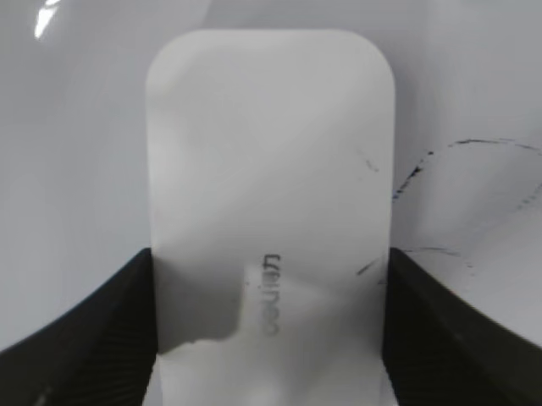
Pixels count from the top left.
point (275, 85) compared to point (365, 19), nearer: Point (275, 85).
point (2, 152) camera range: 14.1 cm.
distance camera to point (490, 301): 14.5 cm.
point (128, 320) range from camera: 8.9 cm.
range to point (394, 386): 10.6 cm.
line length point (394, 386) to point (490, 301): 6.0 cm.
spatial distance point (275, 85) to point (128, 320): 6.3 cm.
point (494, 359) depth: 6.8 cm.
